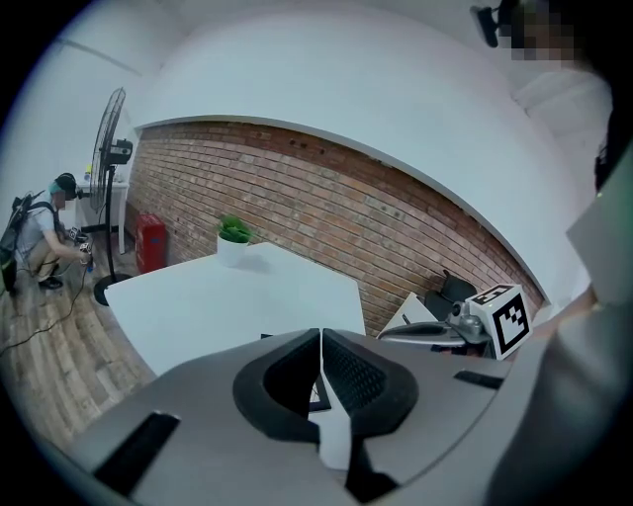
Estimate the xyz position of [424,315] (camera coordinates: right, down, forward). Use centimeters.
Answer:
(46.2, 26.6, 54.4)

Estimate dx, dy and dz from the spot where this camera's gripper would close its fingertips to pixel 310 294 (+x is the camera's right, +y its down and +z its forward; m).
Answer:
(-0.038, 0.089, 0.418)

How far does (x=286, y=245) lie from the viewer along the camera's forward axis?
2.921 feet

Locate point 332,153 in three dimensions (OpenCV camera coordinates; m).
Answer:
(0.081, -0.572, 0.748)

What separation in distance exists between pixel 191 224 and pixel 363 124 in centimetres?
134.0

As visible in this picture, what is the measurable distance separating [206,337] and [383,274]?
872 mm

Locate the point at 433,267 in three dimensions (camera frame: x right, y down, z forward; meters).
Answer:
(0.722, 0.079, 0.800)

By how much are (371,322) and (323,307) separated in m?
0.63

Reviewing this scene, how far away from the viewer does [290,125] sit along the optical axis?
0.64 meters

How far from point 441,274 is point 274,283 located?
3.256 ft

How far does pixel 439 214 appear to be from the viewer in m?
0.73

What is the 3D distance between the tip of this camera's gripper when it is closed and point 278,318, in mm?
292

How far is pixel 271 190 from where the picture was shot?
835mm

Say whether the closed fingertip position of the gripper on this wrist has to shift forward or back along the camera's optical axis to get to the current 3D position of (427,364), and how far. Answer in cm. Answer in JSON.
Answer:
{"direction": "back", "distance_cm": 5.9}

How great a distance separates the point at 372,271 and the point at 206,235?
118.6 cm

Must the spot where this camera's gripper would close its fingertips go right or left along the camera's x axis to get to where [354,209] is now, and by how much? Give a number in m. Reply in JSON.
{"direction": "right", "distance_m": 0.193}

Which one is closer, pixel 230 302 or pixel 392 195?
pixel 230 302

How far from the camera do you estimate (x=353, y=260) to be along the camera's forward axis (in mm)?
859

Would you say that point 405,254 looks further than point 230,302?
Yes

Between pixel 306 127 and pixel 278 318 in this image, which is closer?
pixel 278 318

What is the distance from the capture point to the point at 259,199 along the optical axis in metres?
0.85

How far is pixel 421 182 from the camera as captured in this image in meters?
0.71

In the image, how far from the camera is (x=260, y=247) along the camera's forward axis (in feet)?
2.51

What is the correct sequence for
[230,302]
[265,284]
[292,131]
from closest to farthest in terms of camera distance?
[230,302]
[265,284]
[292,131]

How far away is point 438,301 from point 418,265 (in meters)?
0.25

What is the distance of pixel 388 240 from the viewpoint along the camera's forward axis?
0.81 meters

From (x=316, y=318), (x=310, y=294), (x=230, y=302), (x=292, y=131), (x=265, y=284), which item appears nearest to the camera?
(x=230, y=302)
